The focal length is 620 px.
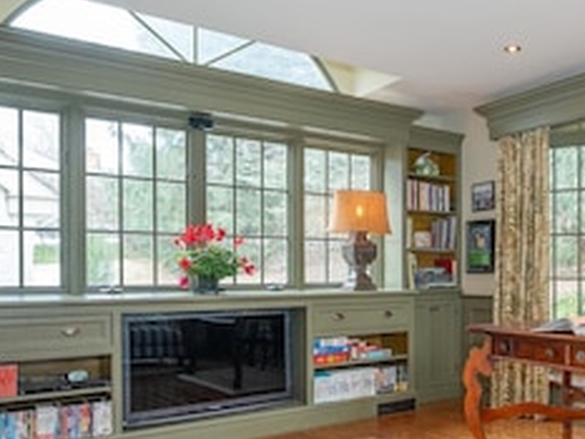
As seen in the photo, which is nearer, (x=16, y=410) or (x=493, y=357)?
(x=493, y=357)

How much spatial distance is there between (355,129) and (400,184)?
0.57m

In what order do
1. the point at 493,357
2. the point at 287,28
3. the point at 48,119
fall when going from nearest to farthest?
the point at 493,357, the point at 287,28, the point at 48,119

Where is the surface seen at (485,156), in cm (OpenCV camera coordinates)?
(162, -53, 498)

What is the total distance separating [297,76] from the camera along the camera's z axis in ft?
16.7

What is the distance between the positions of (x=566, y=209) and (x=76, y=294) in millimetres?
3307

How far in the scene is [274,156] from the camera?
490cm

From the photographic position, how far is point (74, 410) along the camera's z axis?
3.90 m

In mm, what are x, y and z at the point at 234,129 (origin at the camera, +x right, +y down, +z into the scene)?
(-313, -612, 4769)

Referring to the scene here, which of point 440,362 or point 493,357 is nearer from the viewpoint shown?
point 493,357

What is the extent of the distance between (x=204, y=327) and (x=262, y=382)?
56 centimetres

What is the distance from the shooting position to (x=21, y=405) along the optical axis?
12.9 ft

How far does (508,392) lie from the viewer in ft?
14.1

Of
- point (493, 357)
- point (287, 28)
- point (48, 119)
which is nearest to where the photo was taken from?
point (493, 357)

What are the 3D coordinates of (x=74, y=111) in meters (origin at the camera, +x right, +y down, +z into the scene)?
(-1.19, -0.62, 4.43)

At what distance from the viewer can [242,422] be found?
4.20m

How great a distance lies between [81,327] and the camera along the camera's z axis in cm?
395

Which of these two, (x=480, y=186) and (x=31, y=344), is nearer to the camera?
(x=31, y=344)

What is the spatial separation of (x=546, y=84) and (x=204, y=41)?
2417mm

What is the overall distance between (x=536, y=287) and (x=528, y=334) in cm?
167

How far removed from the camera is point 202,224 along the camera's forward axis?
4.61 meters

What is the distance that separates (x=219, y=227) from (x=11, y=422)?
1655 mm

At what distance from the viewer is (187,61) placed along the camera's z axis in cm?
462
